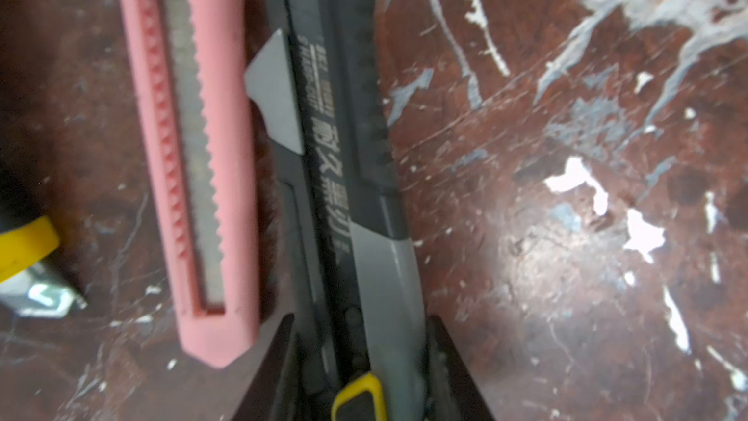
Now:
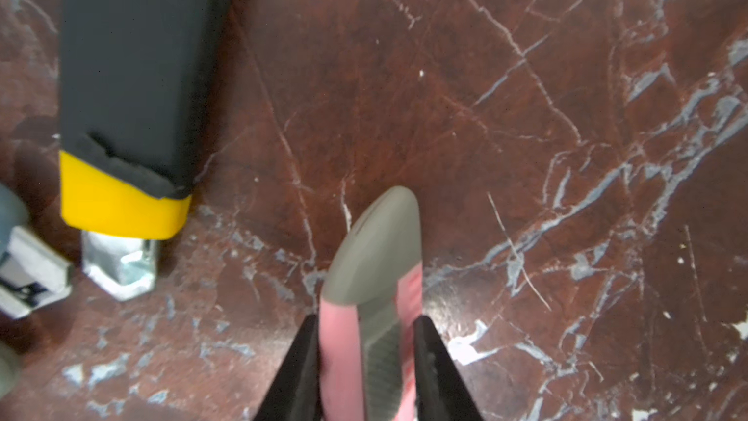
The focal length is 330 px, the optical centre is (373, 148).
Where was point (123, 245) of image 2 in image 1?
moved
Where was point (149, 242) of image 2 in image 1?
moved
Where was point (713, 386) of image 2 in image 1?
out of view
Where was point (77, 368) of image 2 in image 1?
out of view
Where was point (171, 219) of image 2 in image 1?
moved
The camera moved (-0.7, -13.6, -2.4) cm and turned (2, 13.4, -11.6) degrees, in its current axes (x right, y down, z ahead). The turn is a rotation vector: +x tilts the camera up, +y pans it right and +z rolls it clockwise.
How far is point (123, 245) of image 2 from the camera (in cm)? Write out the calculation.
In image 1: it moved, so can't triangulate
Depth ≈ 8.8 cm
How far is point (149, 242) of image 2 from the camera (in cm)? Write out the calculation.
In image 1: it moved, so can't triangulate
Depth ≈ 8.9 cm
